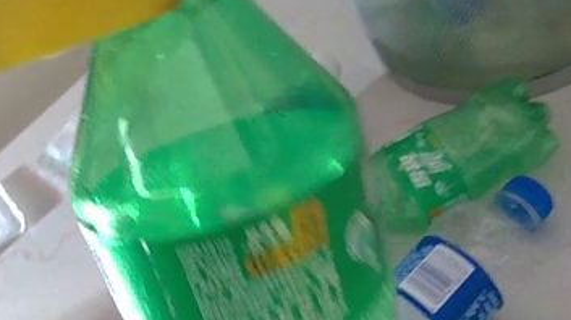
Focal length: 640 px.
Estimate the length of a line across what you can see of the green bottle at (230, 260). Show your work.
Actual size ≈ 5.1 cm
Edge pixels: (110, 290), (374, 225)
Size in the image = √((374 − 110)² + (290 − 225)²) = 272 px
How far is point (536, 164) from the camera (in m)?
0.394
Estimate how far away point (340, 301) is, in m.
0.119
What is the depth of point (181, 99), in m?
0.112
